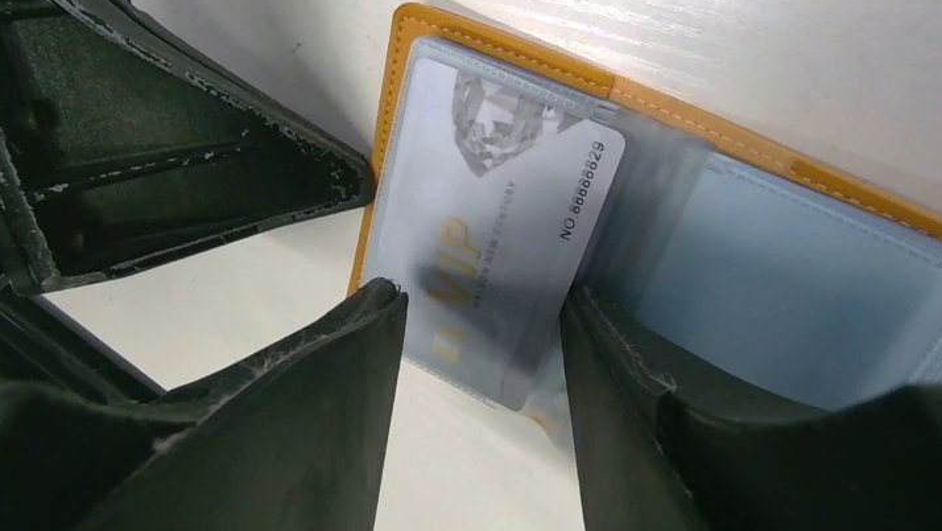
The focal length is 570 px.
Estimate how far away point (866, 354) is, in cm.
12.6
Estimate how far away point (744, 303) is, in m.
0.133
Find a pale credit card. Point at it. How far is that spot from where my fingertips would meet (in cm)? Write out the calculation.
Where the fingertips would meet: at (479, 293), depth ≈ 14.9 cm
Pale credit card: at (499, 160), depth ≈ 14.2 cm
Ahead = object depth − fingertip depth = 14.2 − 14.9 = -0.7 cm
Right of the fingertips ≈ 0.5 cm
Down from the fingertips ≈ -3.4 cm
Total distance = √(ahead² + right² + down²) = √((-0.7)² + 0.5² + (-3.4)²) = 3.5 cm
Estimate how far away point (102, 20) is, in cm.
12.3
